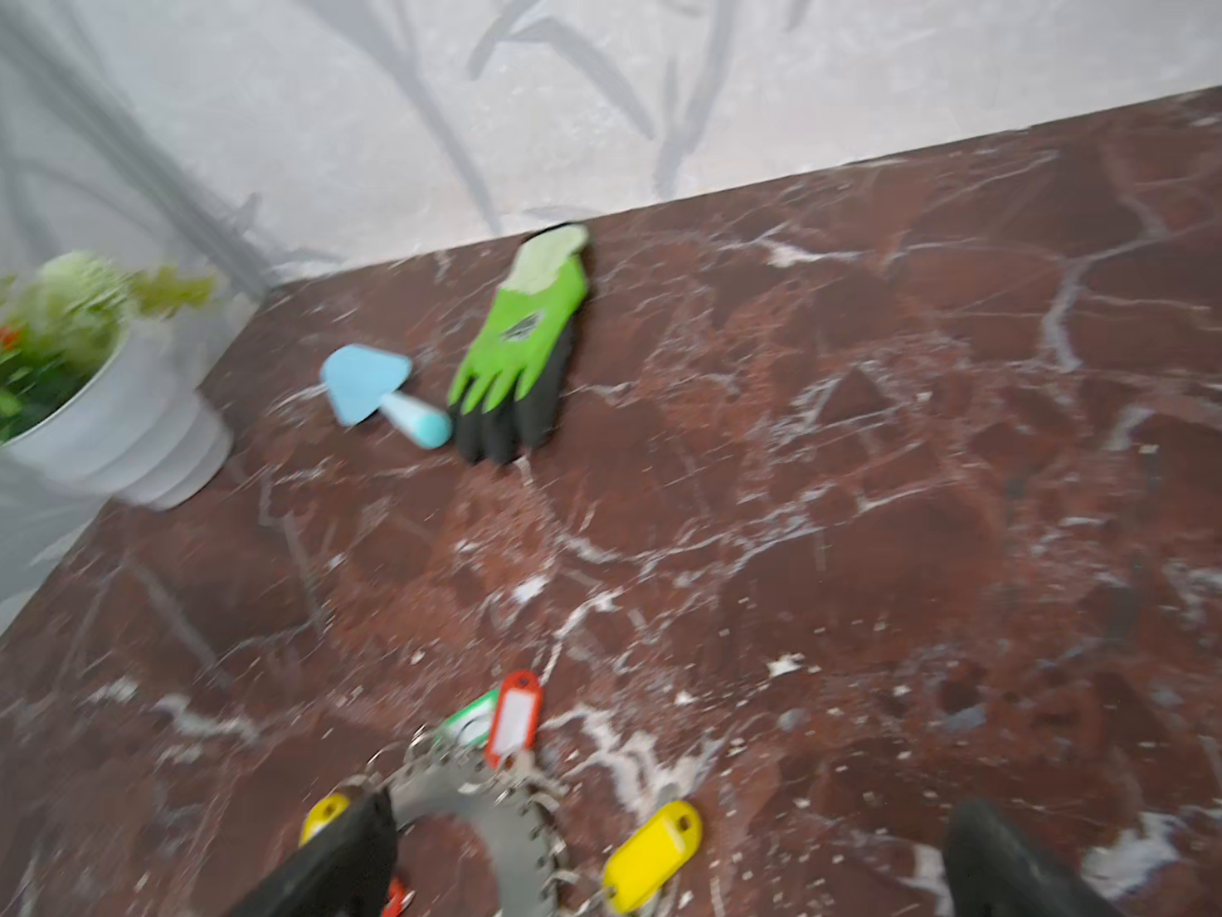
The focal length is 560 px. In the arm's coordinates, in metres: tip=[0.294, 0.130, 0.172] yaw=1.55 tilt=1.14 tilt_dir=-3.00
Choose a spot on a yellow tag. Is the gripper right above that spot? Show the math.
Yellow tag: at (663, 845)
Spot straight below the gripper: (796, 894)
Offset right in the image ≈ -0.049 m
Offset up in the image ≈ 0.017 m
Image right, in the arm's axes = (cos(yaw), sin(yaw)) = (cos(1.55), sin(1.55)) = (0.021, 1.000)
Image up, in the arm's axes = (-sin(yaw), cos(yaw)) = (-1.000, 0.021)
Move = offset right × image right + offset up × image up = -0.049 × (0.021, 1.000) + 0.017 × (-1.000, 0.021) = (-0.018, -0.049) m
Goal = tip + move = (0.294, 0.130) + (-0.018, -0.049) = (0.276, 0.081) m
Length of the move = √((-0.018)² + (-0.049)²) = 0.052 m
Lined up (within 0.02 m)? 0.052 ≥ 0.02, so no
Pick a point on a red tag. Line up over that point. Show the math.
Red tag: at (519, 703)
Spot straight below the gripper: (796, 894)
Offset right in the image ≈ -0.131 m
Offset up in the image ≈ 0.083 m
Image right, in the arm's axes = (cos(yaw), sin(yaw)) = (cos(1.55), sin(1.55)) = (0.021, 1.000)
Image up, in the arm's axes = (-sin(yaw), cos(yaw)) = (-1.000, 0.021)
Move = offset right × image right + offset up × image up = -0.131 × (0.021, 1.000) + 0.083 × (-1.000, 0.021) = (-0.086, -0.129) m
Goal = tip + move = (0.294, 0.130) + (-0.086, -0.129) = (0.208, 0.001) m
Length of the move = √((-0.086)² + (-0.129)²) = 0.155 m
Lined up before the move (within 0.02 m)? 0.155 ≥ 0.02, so no
